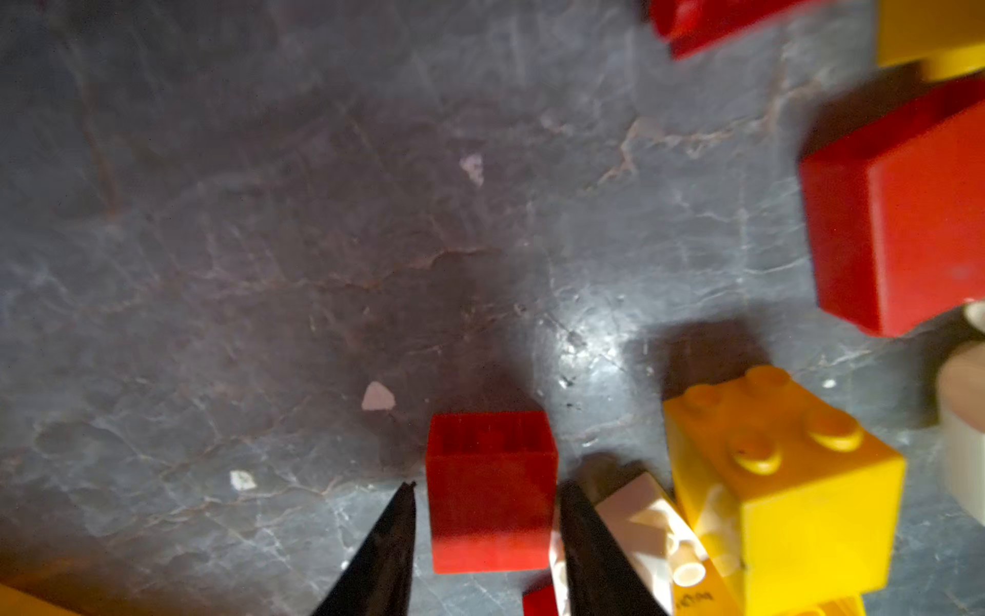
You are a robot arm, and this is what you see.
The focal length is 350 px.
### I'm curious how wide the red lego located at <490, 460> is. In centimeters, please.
around 3.1 centimeters

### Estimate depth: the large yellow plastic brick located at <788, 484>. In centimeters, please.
around 6.8 centimeters

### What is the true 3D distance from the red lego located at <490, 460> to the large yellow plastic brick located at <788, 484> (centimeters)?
around 6.0 centimeters

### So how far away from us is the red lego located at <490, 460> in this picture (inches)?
around 3.2 inches

